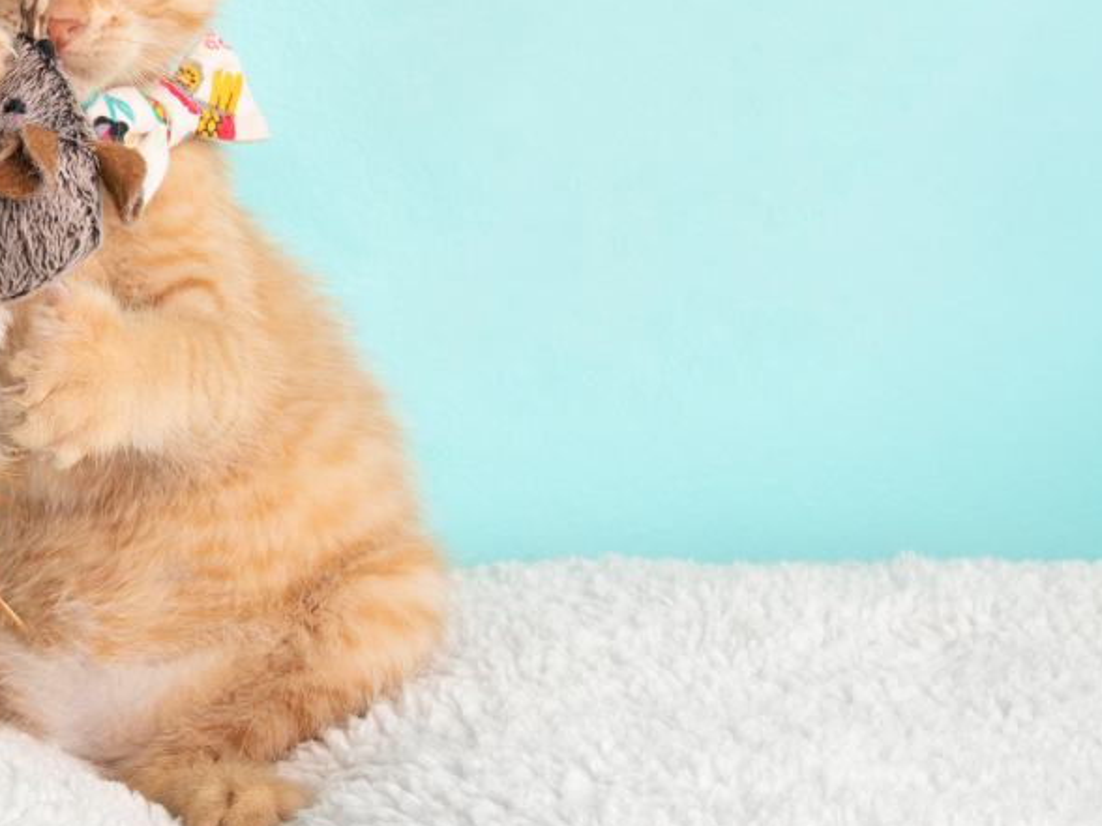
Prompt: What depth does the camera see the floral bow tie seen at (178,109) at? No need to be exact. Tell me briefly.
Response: 37 cm from the camera.

